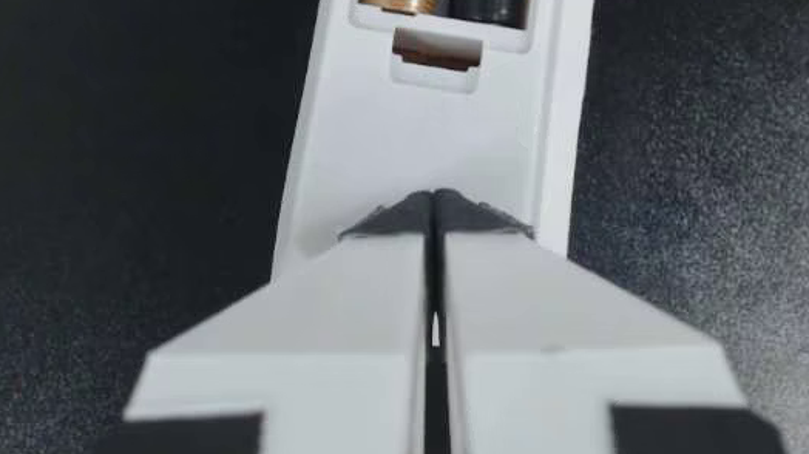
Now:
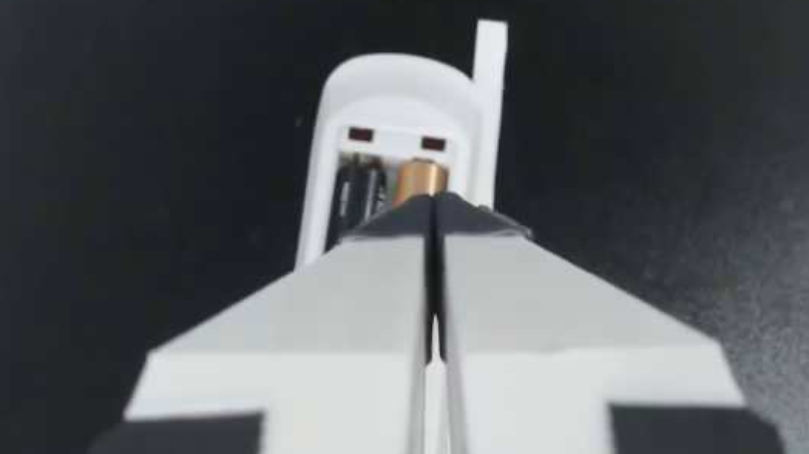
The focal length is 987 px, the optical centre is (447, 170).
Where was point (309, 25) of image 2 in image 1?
out of view
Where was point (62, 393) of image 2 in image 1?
[15, 82]
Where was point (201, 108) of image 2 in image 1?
out of view
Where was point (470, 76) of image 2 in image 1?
out of view
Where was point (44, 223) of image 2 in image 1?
out of view
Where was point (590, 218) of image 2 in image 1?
out of view
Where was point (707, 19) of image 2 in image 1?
out of view
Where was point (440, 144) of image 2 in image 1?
out of view
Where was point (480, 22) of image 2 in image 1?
out of view
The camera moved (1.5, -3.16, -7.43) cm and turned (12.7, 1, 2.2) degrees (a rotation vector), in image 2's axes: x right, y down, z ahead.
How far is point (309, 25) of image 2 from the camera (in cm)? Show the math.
In image 1: out of view, so can't triangulate
Depth ≈ 30.5 cm
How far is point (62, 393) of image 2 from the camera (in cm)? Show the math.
In image 1: (15, 82)
Lens distortion: small
Corrected for the turn = (15, 82) rotated by (-12.7, -1, -2.2) degrees = (-8, 319)
Shift in y = 319 - 393 = -74 px
Pixels from centre = 319 - 170 = 149 px
Depth = (focal length × move down - pixels from centre × move ahead) / shift = (987 × (-3.16) - 149 × (-7.43)) / (-74) = (-3118.92 - (-1107.07)) / (-74) = -2011.85 / (-74) = 27.2 cm
